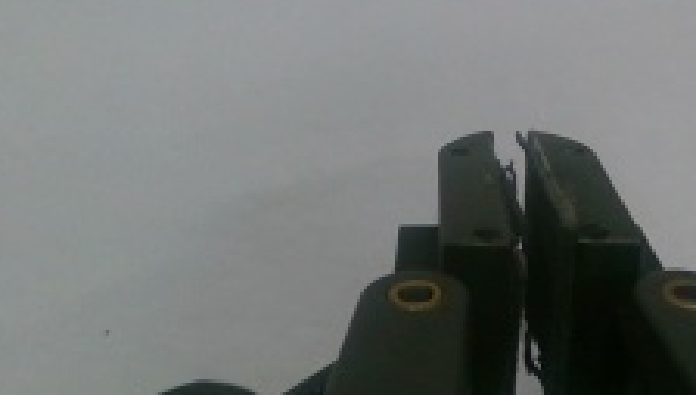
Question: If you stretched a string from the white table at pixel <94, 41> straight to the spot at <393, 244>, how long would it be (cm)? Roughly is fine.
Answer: about 10 centimetres

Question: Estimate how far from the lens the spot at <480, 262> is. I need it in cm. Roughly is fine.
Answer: about 8 centimetres

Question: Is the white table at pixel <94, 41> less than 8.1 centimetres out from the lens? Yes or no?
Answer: no

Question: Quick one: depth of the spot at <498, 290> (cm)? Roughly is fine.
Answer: about 8 centimetres

